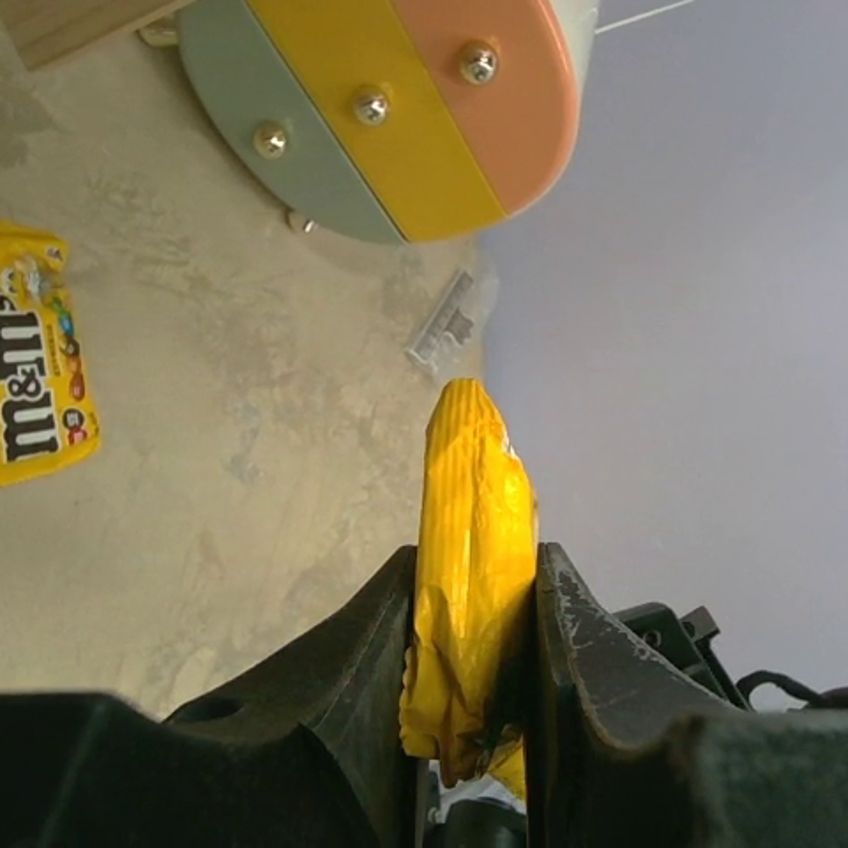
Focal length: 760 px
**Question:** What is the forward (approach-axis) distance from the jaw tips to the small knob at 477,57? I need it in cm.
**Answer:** 35.0 cm.

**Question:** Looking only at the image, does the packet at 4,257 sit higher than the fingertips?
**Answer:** Yes.

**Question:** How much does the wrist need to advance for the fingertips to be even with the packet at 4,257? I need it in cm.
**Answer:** 22.7 cm.

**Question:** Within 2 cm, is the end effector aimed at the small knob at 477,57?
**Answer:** No.

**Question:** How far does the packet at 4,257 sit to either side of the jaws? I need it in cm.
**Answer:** Left 24.5 cm.

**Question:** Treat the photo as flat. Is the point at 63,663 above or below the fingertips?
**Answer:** Below.

